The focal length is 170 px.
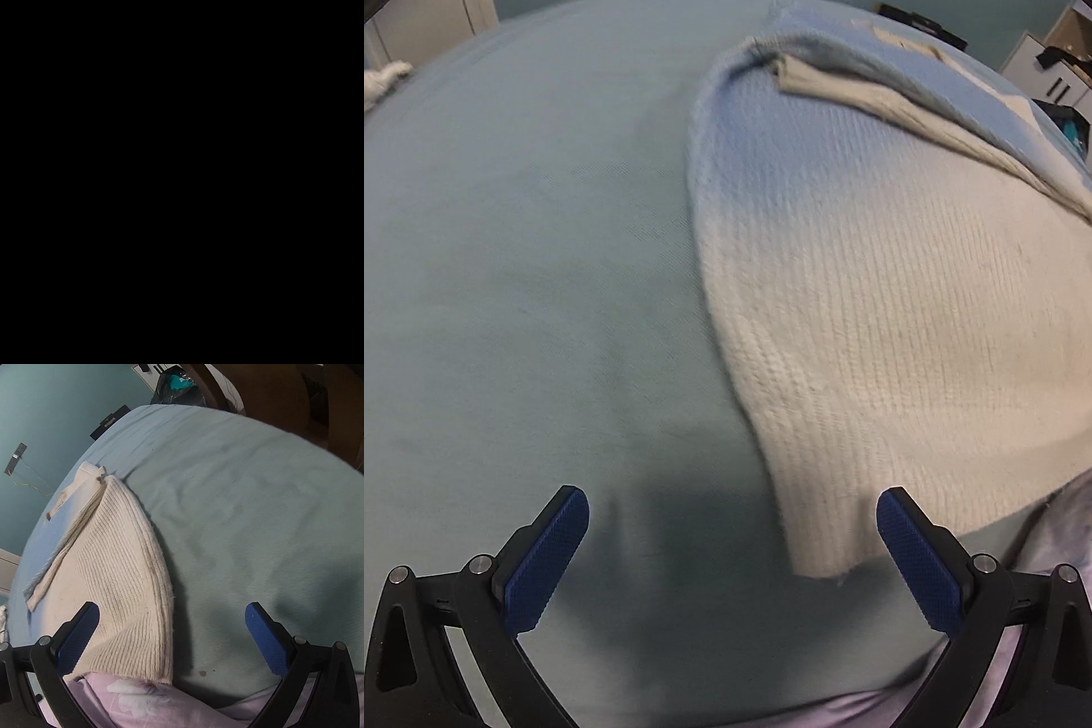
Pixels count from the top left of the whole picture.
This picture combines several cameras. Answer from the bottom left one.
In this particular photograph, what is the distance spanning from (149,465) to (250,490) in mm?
192

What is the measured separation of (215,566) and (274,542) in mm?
66

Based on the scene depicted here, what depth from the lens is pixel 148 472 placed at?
285 millimetres

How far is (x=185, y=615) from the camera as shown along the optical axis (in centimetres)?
16.8

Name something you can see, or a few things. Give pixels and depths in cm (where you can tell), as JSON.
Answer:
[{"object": "pink floral cloth", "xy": [171, 705]}, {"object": "sweater", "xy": [120, 588], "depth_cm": 20.1}]

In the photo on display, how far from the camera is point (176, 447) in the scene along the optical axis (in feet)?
0.902

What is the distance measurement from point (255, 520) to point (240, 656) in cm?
13.9

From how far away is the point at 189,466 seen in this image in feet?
0.805

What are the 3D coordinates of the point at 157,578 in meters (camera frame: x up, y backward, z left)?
(-0.035, -0.179, 0.026)

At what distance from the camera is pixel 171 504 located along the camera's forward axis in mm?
232

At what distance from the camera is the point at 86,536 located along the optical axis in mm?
266

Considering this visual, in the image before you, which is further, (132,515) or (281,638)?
(132,515)

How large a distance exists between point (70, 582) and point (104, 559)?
9.6cm

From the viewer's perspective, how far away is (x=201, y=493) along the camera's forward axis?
21.7 centimetres

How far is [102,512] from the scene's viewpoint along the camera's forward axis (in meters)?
0.261

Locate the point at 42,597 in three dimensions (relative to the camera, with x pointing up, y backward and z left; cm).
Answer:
(-12.1, -29.9, 33.4)

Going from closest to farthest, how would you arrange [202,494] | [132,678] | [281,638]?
[281,638]
[132,678]
[202,494]

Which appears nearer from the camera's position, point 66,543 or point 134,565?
point 134,565
